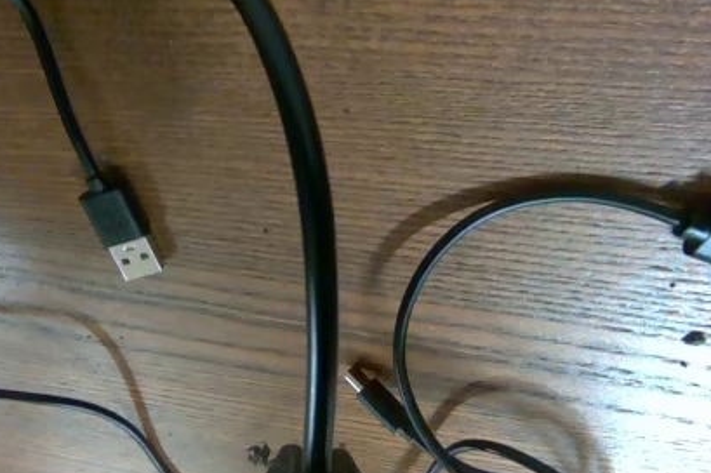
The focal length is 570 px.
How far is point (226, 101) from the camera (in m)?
0.142
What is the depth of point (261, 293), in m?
0.171
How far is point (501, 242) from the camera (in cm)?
14.5
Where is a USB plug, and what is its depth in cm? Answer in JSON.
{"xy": [119, 218], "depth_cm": 16.0}
